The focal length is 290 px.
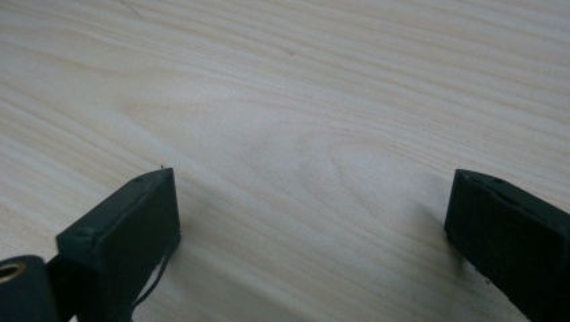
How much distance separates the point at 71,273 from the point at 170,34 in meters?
0.125

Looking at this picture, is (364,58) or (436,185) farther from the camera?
(364,58)

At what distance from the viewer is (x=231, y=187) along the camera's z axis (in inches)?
4.24

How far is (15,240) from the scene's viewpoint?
0.100 meters

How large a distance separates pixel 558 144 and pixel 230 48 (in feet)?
0.472

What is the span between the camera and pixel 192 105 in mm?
125

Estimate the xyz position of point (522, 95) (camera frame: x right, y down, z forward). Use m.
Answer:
(0.103, -0.028, 0.125)

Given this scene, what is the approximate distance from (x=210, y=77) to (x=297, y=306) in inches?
3.94

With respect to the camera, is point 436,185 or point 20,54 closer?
point 436,185

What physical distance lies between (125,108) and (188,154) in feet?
0.126

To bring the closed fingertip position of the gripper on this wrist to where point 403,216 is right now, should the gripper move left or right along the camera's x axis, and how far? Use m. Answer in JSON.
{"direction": "right", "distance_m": 0.033}

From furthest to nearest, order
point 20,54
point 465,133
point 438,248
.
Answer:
point 20,54 → point 465,133 → point 438,248

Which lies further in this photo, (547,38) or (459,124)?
(547,38)

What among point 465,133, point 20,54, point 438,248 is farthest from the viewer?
point 20,54

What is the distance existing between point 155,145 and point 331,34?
98 mm

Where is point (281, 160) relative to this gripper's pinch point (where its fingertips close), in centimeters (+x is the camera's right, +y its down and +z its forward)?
(-1.0, -0.7, 0.0)

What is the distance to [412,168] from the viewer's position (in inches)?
4.34

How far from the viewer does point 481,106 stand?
0.123 metres

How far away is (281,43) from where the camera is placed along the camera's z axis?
5.55 inches

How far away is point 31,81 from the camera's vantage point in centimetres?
13.2

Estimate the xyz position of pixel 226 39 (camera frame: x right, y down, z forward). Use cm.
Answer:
(-2.8, -5.9, 14.3)

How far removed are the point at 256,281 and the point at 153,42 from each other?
122mm

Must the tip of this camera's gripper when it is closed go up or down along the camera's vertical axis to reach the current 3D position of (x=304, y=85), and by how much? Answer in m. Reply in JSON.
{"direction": "up", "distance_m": 0.040}

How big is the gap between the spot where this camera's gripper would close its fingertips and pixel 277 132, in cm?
2.2

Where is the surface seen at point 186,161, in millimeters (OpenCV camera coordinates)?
(-38, 0, 113)

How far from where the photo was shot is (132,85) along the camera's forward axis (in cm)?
13.0

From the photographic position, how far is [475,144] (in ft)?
0.376
